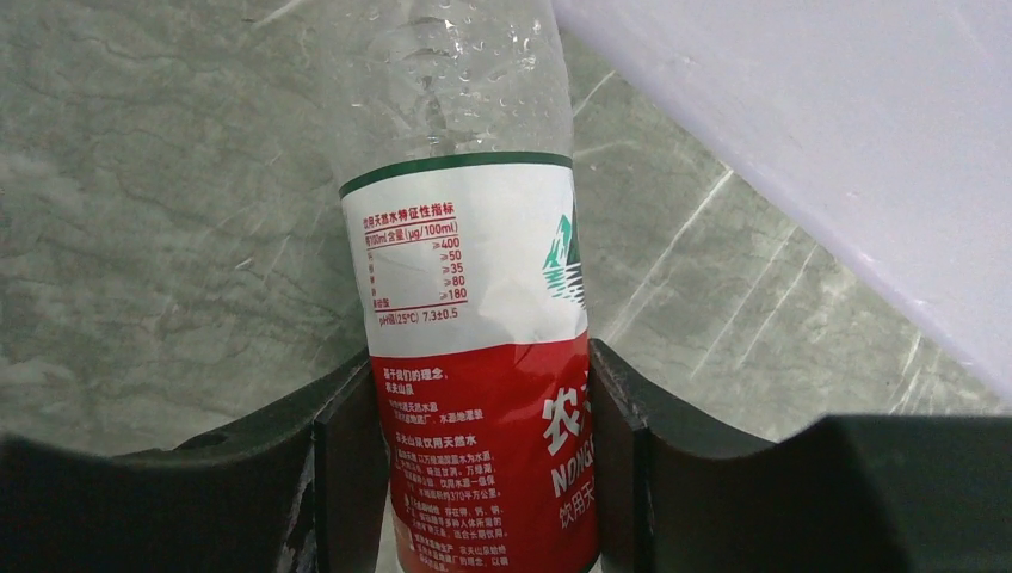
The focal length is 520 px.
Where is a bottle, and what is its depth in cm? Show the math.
Location: (444, 68)
Opposite edges: (360, 294), (581, 277)
Apparent span = sqrt((581 - 360)**2 + (294 - 277)**2) = 222 px
Real span ~ 4.8 cm
Depth = focal length * real span / apparent span = 520 * 4.8 / 222 = 11.2 cm
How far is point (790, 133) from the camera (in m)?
0.231
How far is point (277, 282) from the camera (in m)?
0.144
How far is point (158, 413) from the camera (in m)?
0.132
